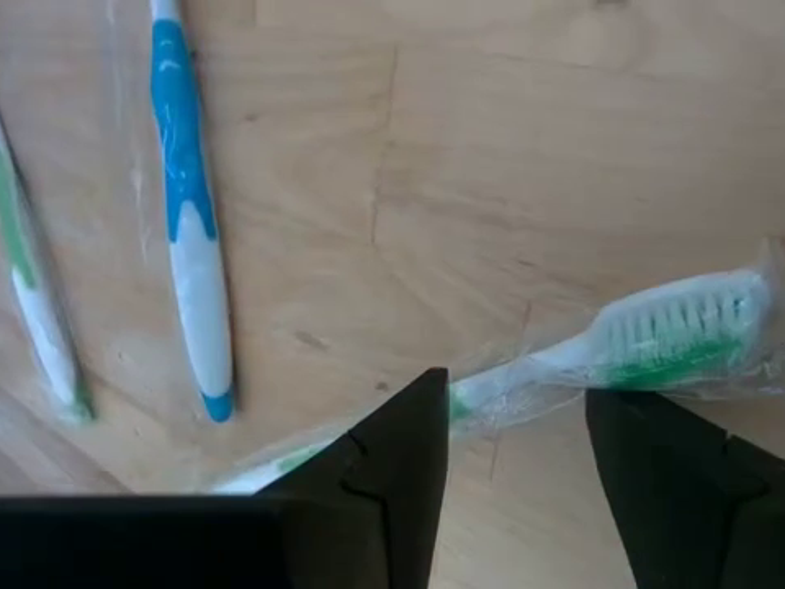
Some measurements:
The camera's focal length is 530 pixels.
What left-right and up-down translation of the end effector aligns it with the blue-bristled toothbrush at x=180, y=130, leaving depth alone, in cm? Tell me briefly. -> Approximately 7.0 centimetres to the left and 5.0 centimetres up.
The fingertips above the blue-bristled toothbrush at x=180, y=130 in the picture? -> No.
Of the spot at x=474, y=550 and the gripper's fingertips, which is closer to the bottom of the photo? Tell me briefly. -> The spot at x=474, y=550 is closer to the bottom edge than the gripper's fingertips.
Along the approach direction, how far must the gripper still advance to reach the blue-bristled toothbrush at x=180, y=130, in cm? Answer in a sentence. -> That'd be 1.8 centimetres.
